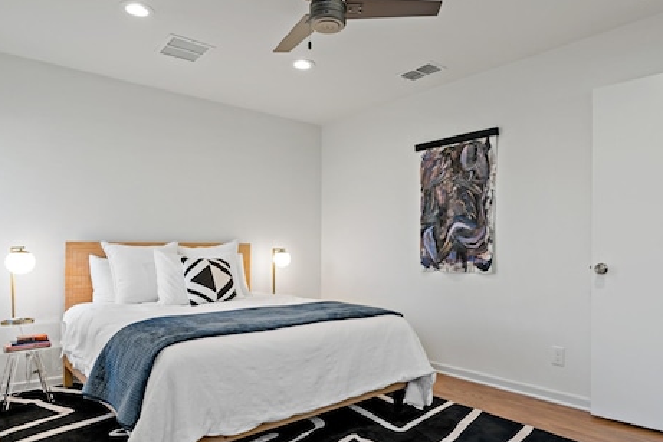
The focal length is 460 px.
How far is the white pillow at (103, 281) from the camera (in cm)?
361.5
